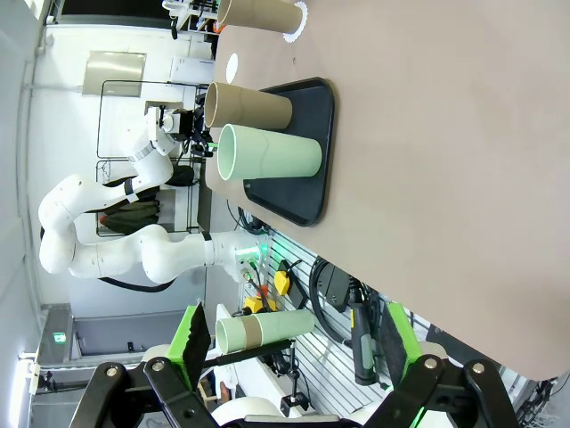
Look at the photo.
Is the separation between the point at 477,89 and the camera under 150 mm? Yes or no?
No

Check whether the distance from the camera to the point at 80,120 is below 4600 mm. Yes or no?
Yes

In terms of distance to the camera, which is greater: the point at 327,392 or the point at 253,149? Reply in plain English.
The farther one is the point at 327,392.

How far is the point at 395,242 from me, looking through this camera? Reply in plain English.
Estimated at 402 mm.

Between the point at 97,50 and the point at 549,341, which is further from where the shot was taken? Reply in plain English.
That would be the point at 97,50.

Estimate the true distance between the point at 477,89 and the point at 80,120. Reply in plain English.
Best guess: 4425 mm.

Tell me how far it is between the point at 549,341 and the point at 327,392. Reply in plain English.
Somewhere around 667 mm.

